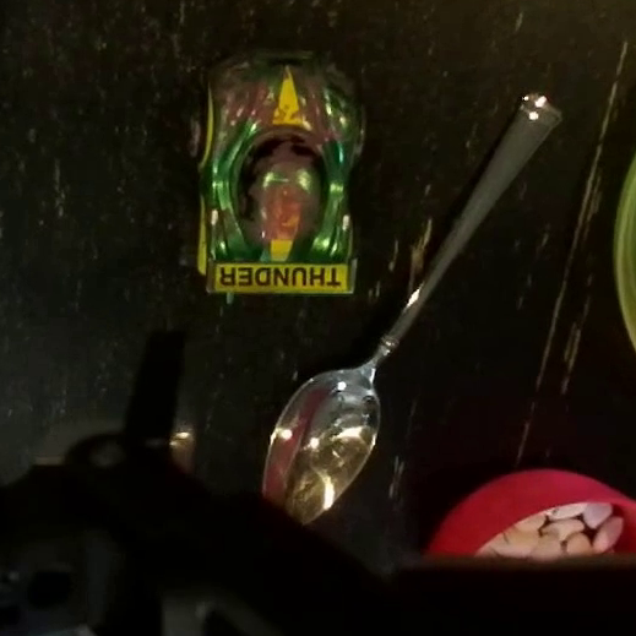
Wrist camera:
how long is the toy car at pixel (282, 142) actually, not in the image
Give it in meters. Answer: 0.082 m, roughly.
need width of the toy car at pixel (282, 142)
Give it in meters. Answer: About 0.050 m, judging by the image.
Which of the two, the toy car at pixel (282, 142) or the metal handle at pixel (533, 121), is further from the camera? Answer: It would be the metal handle.
